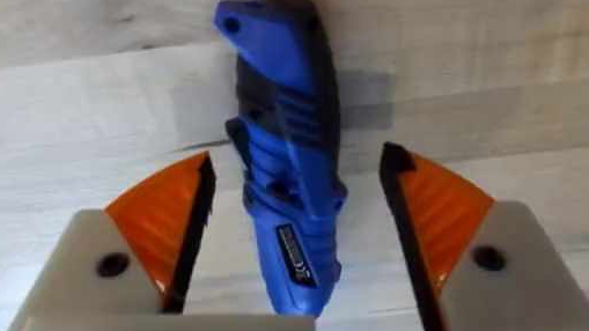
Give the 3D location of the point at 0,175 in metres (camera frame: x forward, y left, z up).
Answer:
(0.251, 0.176, -0.006)

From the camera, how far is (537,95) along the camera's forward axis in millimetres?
241

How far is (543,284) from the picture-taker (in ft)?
0.364

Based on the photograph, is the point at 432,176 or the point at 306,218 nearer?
the point at 432,176

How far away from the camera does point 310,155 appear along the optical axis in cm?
21.6

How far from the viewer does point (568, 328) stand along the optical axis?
0.100 metres

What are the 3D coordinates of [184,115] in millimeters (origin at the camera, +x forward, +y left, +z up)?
(237, 62, 28)

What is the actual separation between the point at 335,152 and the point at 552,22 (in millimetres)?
131

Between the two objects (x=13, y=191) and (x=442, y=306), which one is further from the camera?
(x=13, y=191)

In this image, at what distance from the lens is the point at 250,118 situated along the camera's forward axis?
0.214 metres

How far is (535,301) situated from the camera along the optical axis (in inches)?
4.20

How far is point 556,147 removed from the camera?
10.25 inches

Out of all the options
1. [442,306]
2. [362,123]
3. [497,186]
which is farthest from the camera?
[497,186]

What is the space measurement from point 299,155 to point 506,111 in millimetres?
127

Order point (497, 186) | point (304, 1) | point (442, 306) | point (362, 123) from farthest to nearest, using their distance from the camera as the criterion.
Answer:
point (497, 186)
point (362, 123)
point (304, 1)
point (442, 306)

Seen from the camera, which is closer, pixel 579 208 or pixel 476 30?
pixel 476 30

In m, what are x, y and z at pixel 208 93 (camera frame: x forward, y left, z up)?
(0.231, 0.047, 0.040)

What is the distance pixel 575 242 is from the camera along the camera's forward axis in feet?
0.995

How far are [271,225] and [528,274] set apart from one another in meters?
0.136

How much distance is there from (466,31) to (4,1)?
231 millimetres

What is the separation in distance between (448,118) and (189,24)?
15.3 cm

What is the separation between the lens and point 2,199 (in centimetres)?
26.0

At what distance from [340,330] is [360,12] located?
0.248 meters
